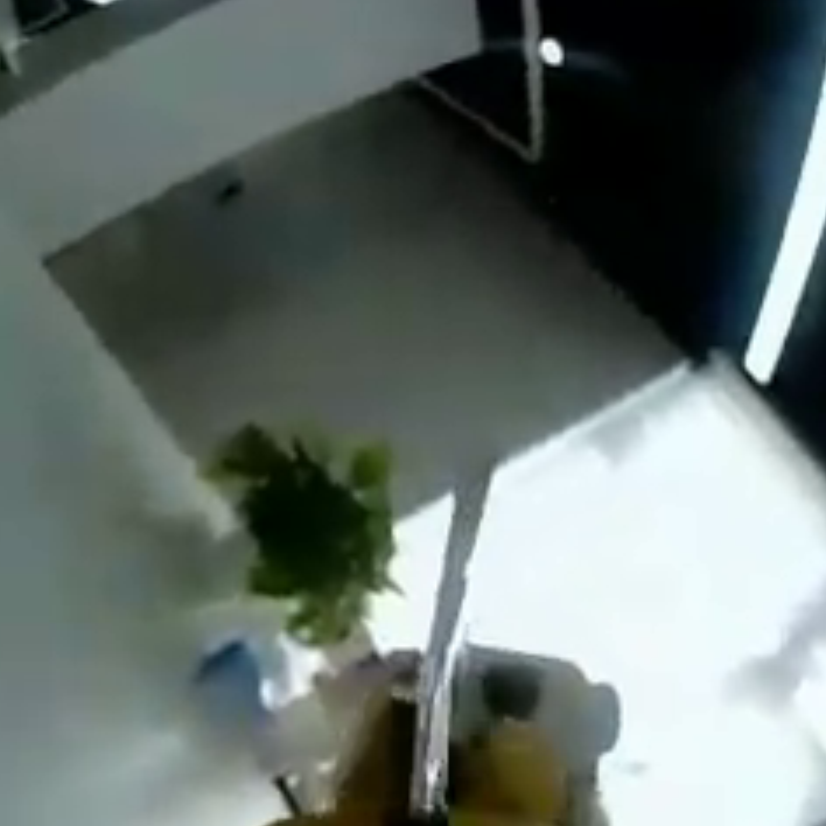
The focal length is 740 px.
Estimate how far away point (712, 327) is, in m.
2.935
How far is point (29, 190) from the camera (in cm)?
238.4
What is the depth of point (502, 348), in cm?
296.0
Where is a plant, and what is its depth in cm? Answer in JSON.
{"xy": [316, 512], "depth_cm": 118.2}
